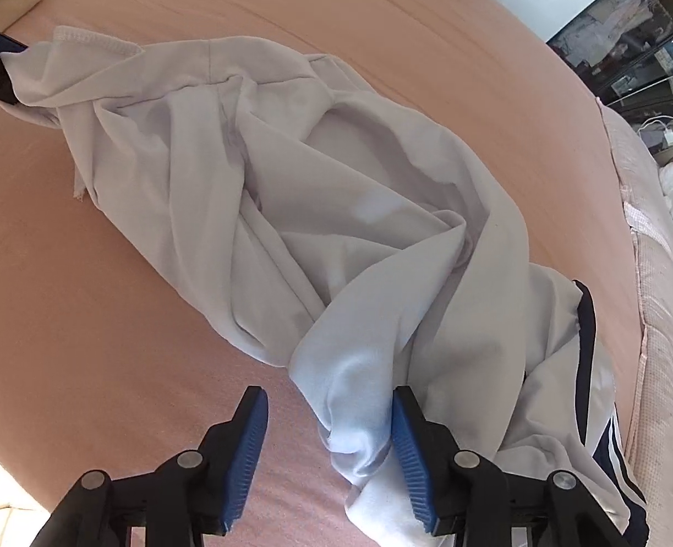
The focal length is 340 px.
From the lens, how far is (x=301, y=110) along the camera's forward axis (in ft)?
0.60

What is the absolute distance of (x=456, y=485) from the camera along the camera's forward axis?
0.223 feet

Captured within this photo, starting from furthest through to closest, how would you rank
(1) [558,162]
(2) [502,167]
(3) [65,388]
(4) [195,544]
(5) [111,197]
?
(1) [558,162] > (2) [502,167] > (5) [111,197] > (3) [65,388] > (4) [195,544]

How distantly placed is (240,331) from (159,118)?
5.21 inches

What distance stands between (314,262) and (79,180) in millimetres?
148

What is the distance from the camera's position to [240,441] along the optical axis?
0.267 ft

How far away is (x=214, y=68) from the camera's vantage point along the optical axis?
0.588 feet

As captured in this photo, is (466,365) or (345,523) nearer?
(466,365)

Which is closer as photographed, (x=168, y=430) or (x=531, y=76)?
(x=168, y=430)

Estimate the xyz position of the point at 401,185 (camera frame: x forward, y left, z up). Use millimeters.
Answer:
(183, -36, 50)

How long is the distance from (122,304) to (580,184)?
569 mm

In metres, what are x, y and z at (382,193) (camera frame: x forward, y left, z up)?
(0.159, -0.022, 0.038)

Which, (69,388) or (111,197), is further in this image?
(111,197)

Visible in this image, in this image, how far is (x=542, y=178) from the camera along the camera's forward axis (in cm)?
35.0

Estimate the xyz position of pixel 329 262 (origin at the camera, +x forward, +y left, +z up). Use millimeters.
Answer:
(152, 3, 5)

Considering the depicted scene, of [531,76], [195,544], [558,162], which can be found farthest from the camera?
[531,76]

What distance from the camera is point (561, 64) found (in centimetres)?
75.4

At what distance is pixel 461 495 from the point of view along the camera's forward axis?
6.5cm

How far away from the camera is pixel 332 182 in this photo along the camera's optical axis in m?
0.16

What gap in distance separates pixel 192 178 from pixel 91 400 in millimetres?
119

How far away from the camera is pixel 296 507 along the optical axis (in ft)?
0.47

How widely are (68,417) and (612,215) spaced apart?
0.72 meters

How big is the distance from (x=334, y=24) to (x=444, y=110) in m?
0.15
